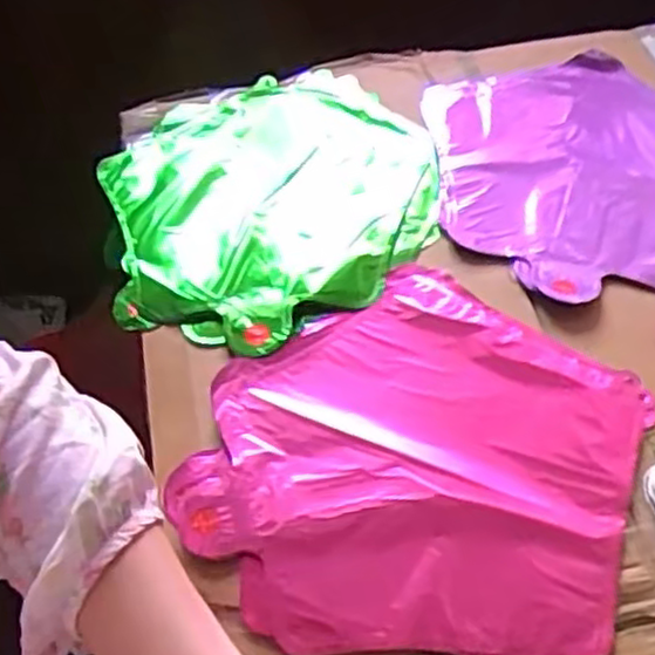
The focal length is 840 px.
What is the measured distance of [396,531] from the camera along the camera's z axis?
1.482 ft

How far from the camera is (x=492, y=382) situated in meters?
0.51

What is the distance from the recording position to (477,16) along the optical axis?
1067 millimetres

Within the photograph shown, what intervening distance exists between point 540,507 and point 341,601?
0.12 meters

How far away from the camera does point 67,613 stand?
14.52 inches

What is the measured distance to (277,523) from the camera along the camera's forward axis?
45.8 centimetres

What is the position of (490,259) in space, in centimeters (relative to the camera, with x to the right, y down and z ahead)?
(11.1, -4.6, 57.1)

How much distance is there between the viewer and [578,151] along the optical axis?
63.7 cm

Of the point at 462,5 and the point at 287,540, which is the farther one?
the point at 462,5

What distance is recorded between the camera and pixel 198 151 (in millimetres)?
646

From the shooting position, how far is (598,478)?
46.9 centimetres

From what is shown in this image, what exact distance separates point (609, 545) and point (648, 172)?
30.8cm

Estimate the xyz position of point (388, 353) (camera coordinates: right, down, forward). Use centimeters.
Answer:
(3.8, 1.6, 52.6)

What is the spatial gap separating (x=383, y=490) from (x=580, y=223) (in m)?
0.25

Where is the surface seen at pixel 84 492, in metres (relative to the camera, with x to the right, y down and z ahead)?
(-0.106, 0.072, 0.368)

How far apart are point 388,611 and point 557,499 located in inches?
4.38

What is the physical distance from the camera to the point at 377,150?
63.4 centimetres

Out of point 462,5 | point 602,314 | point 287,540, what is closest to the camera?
point 287,540

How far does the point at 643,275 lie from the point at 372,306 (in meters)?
0.18

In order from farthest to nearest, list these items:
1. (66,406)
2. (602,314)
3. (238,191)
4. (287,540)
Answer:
(238,191) > (602,314) > (287,540) > (66,406)

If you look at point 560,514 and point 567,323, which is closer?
point 560,514

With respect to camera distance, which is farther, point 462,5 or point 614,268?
point 462,5

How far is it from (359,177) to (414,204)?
4.7cm
